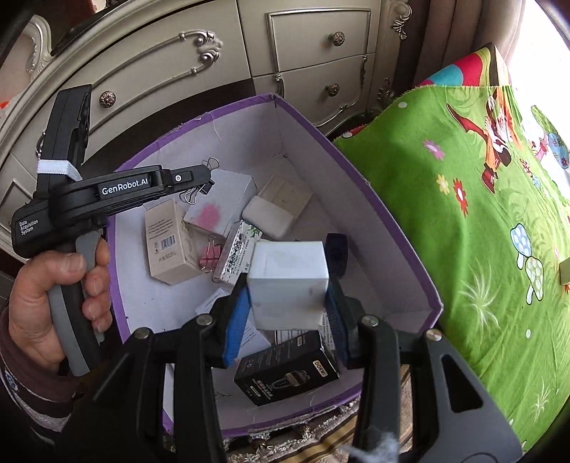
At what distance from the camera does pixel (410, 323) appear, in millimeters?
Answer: about 148 mm
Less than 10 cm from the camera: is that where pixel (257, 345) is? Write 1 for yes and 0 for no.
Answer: 0
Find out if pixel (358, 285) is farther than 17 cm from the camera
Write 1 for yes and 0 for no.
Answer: 1
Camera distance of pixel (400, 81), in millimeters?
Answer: about 405 mm
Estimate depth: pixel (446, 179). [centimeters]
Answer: about 15.1 cm
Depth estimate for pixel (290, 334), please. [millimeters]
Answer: about 192 mm
